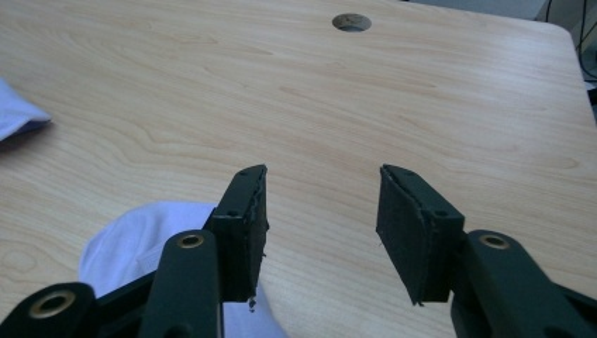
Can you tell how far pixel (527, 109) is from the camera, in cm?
Around 27 centimetres.

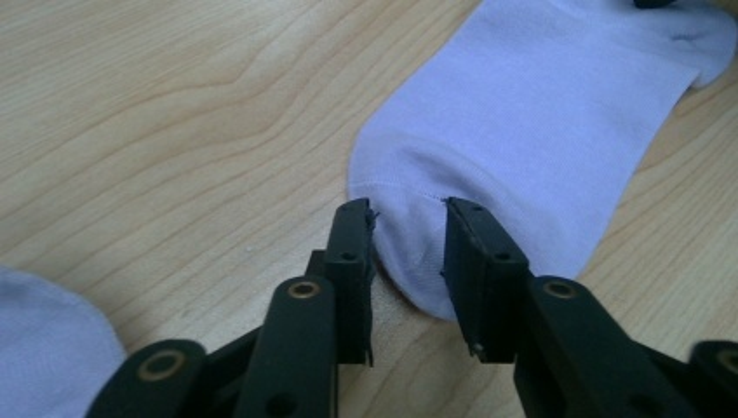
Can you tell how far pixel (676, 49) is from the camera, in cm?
Around 15 centimetres.

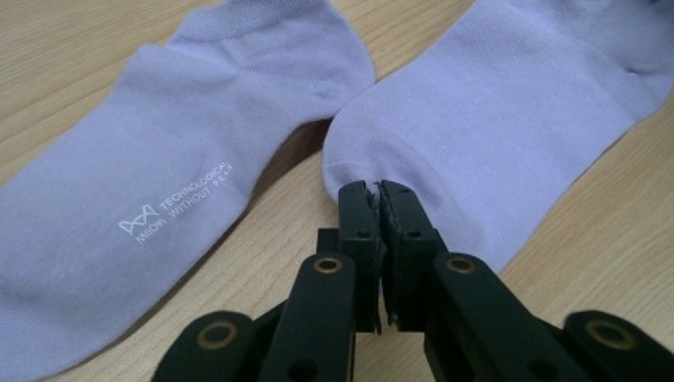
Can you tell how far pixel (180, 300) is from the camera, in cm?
Around 12 centimetres.

